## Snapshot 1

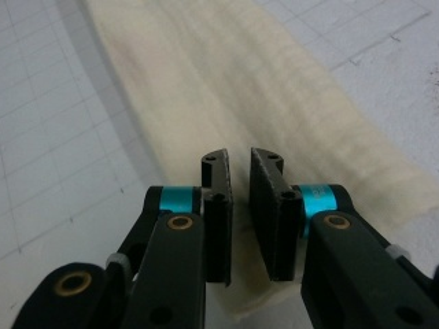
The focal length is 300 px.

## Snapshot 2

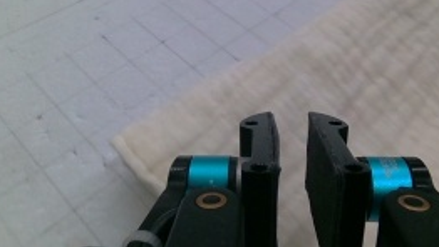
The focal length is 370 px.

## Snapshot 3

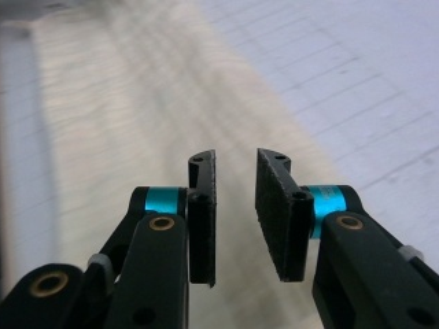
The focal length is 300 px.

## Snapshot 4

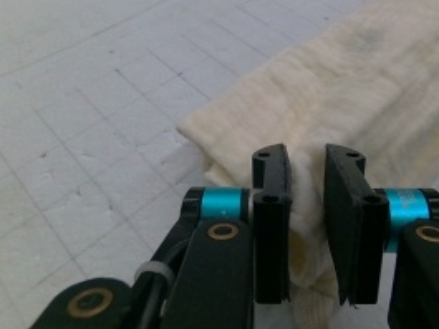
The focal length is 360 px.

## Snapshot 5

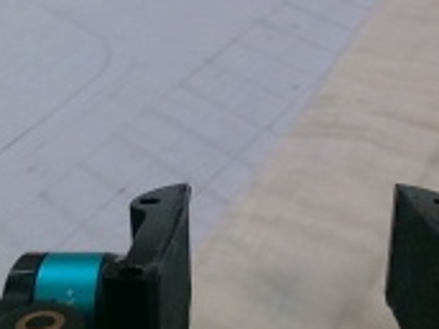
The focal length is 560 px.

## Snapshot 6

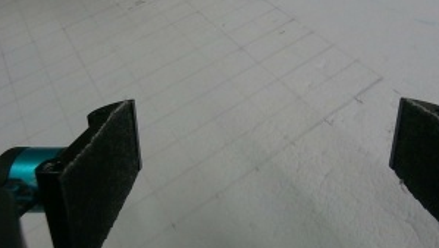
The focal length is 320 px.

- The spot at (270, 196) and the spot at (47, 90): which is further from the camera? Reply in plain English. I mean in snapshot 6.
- Between the spot at (47, 90) and the spot at (270, 196), the one that lies farther from the camera is the spot at (47, 90).
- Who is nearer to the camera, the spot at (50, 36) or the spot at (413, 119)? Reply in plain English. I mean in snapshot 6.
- Checking the spot at (50, 36) against the spot at (413, 119), the one with less depth is the spot at (413, 119).
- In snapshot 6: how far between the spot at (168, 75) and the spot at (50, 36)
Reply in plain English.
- Measured in 3D, the distance from the spot at (168, 75) to the spot at (50, 36) is 11.8cm.
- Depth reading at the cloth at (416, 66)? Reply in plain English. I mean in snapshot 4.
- The distance between the lens and the cloth at (416, 66) is 12.4cm.
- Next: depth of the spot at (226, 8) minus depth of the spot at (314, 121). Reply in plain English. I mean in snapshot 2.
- Subtracting the depth of the spot at (314, 121) from that of the spot at (226, 8) gives 10.4cm.
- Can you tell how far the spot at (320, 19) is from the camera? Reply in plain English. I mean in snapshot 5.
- The scene depth at the spot at (320, 19) is 27.9cm.
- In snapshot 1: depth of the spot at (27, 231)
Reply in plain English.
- Looking through the camera, the spot at (27, 231) is about 12.1cm away.
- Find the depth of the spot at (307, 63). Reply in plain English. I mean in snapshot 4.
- From where the picture was taken, the spot at (307, 63) is about 13.6cm away.
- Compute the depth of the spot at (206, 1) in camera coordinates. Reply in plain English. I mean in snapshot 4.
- From the lens, the spot at (206, 1) is about 21.0cm away.
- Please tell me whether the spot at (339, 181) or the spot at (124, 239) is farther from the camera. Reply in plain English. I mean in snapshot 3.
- When the spot at (339, 181) and the spot at (124, 239) are compared by camera distance, the farther is the spot at (339, 181).
